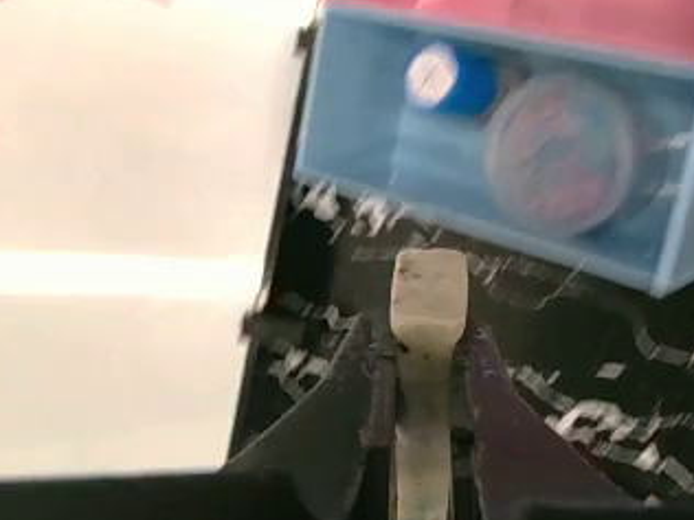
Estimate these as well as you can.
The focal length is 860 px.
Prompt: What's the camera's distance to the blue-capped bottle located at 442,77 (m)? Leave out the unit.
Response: 0.326

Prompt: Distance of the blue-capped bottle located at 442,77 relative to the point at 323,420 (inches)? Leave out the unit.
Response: 9.8

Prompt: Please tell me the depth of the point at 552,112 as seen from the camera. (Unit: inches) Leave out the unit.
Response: 12.5

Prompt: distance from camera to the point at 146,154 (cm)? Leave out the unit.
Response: 43.0

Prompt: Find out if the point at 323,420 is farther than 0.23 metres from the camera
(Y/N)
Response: N

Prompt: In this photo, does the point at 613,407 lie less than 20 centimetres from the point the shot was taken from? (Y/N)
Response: N

